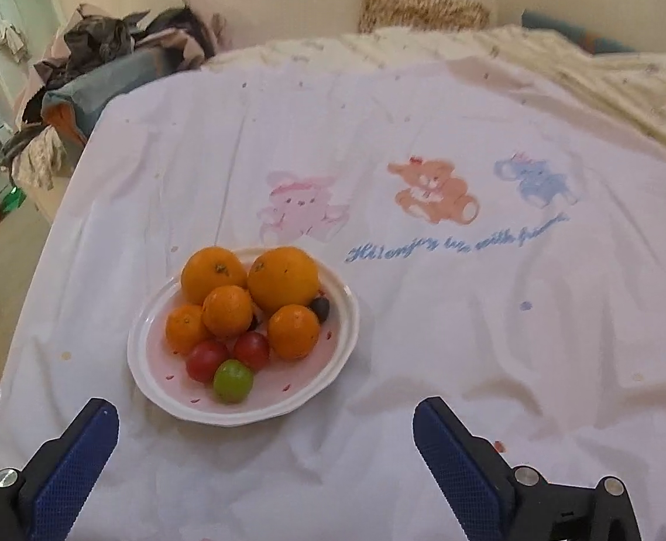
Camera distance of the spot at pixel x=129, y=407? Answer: 24.6 centimeters.
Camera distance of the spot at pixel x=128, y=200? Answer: 44.9 centimeters.
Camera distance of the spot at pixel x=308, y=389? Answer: 23.8 centimeters.
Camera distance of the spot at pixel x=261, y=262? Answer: 30.5 centimeters.
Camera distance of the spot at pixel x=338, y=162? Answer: 49.6 centimeters.
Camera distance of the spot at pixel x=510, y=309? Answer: 29.2 centimeters.
